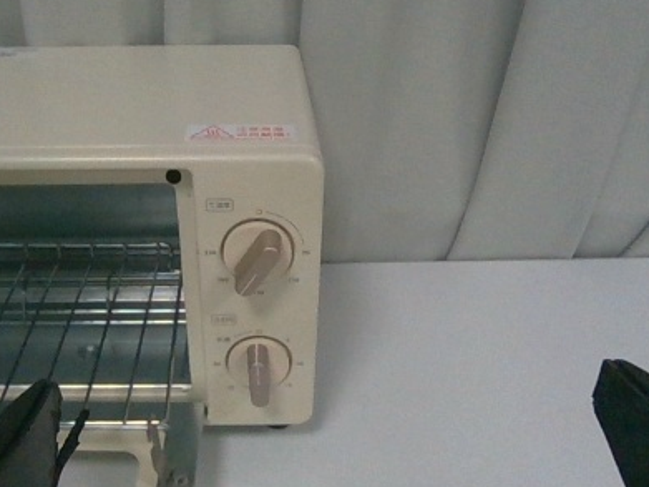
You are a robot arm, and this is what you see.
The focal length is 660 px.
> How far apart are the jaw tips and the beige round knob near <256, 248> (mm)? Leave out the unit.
227
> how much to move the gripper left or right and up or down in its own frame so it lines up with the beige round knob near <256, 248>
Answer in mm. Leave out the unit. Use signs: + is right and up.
(-5, -99)
